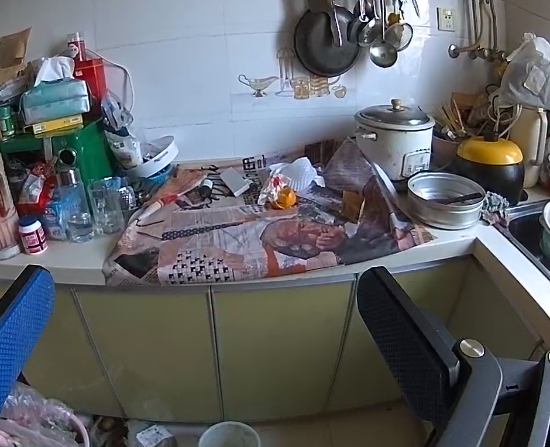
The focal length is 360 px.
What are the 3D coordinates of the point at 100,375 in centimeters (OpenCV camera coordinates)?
(-49.3, 47.9, 92.4)

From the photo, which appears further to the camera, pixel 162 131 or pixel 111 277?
pixel 162 131

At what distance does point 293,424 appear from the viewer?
3.811 feet

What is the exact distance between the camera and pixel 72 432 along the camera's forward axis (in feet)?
2.995

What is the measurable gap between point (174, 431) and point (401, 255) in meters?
0.966

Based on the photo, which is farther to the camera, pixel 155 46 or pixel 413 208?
pixel 155 46

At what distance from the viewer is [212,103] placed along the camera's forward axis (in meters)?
1.109

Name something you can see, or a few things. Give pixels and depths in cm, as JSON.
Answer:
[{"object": "pink basin", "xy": [41, 444], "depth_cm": 81.3}, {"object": "paper", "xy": [293, 174], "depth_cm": 102.3}, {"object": "bag", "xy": [150, 442], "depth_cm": 100.5}]

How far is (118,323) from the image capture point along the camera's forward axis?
0.817 m

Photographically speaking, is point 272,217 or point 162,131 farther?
point 162,131

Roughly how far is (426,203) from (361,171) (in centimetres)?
23.3

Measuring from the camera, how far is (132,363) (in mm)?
896

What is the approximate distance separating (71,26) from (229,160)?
0.716m

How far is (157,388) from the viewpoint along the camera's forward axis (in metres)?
0.960

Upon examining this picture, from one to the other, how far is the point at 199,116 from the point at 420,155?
0.708 metres

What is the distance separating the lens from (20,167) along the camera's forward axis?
750 millimetres

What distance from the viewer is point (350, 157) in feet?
3.441

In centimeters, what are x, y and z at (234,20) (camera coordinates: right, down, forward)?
(-10.8, -62.9, 99.0)
